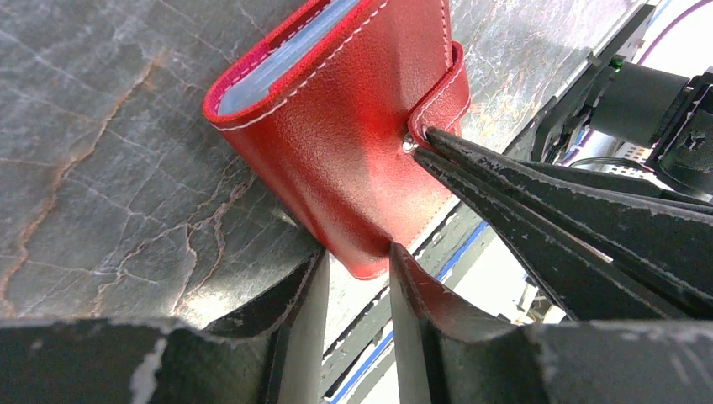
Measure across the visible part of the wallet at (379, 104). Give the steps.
Actual span ≈ 7.2 cm
Edge pixels: (278, 196), (451, 40)
Span in pixels = sqrt((451 - 278)^2 + (196 - 40)^2) = 233 px
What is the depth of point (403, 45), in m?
0.098
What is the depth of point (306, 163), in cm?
9.6
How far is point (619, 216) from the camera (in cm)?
7.7
